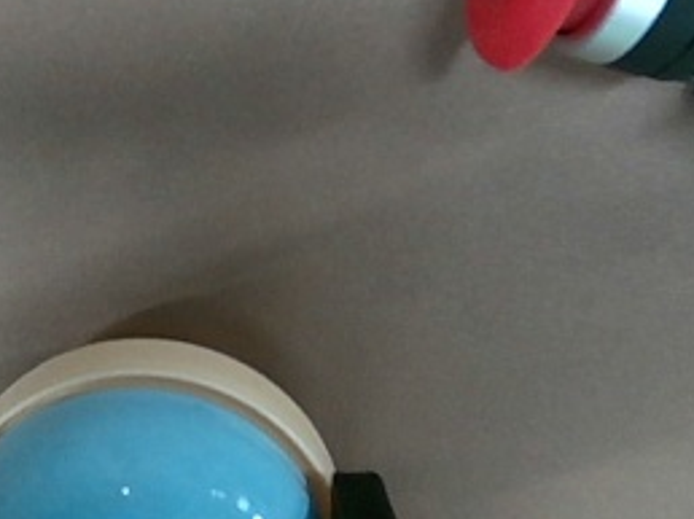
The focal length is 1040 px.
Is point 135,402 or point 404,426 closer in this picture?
point 135,402

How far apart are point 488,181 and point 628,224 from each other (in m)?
0.02

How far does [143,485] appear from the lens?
5.38 inches

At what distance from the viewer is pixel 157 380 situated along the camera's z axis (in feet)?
0.49

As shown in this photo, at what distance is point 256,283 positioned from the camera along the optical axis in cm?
17.1

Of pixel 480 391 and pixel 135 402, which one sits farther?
pixel 480 391

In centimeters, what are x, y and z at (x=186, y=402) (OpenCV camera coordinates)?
(-2.2, 2.0, 14.6)

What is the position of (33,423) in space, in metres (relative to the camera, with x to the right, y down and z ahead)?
(-0.044, 0.023, 0.145)

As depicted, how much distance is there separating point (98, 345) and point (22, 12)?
0.175 ft

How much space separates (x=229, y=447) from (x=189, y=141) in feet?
0.16

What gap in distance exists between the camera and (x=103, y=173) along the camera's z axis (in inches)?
6.46

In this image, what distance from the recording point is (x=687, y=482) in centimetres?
18.7

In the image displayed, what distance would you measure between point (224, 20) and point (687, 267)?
0.274ft

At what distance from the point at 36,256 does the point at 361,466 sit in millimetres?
65

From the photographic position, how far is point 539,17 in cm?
13.5

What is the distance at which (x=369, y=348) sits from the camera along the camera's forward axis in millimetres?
176

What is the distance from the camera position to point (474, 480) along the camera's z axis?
0.603ft

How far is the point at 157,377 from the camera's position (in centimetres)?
14.9

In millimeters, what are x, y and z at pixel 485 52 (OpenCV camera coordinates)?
(19, -28, 143)

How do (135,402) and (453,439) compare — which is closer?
(135,402)

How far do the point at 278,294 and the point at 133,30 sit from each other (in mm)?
49
